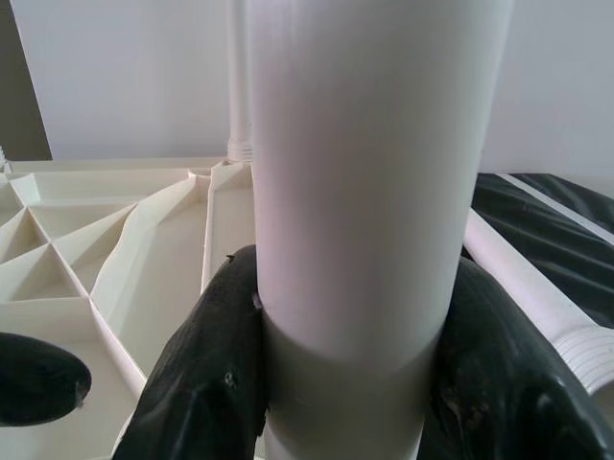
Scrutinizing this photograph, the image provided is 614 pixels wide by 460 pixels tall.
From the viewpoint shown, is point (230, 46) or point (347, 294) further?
point (230, 46)

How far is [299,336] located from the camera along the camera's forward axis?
0.201 feet

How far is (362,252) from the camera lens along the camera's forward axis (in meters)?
0.05

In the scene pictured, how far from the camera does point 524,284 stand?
28.9 cm

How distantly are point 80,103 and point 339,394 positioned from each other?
0.59m

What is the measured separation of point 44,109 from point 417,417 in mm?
628

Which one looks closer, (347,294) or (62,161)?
(347,294)

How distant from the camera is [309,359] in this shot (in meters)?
0.06

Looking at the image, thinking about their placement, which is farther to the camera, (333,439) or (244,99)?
(244,99)

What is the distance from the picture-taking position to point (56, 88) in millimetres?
523

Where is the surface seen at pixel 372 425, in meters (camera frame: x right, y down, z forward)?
(0.012, 0.035, 0.067)

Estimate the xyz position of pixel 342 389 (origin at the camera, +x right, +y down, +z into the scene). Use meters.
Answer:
(0.006, 0.027, 0.063)

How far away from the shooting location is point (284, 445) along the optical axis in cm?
7.5

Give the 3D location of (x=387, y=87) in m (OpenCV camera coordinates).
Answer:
(0.011, -0.019, 0.053)

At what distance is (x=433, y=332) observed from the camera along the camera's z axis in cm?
6.3

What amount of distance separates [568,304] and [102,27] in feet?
1.92

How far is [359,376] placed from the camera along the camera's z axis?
0.06m

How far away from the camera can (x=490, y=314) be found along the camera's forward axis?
6.1cm

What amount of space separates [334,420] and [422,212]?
3.9cm

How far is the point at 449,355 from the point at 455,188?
0.03 metres
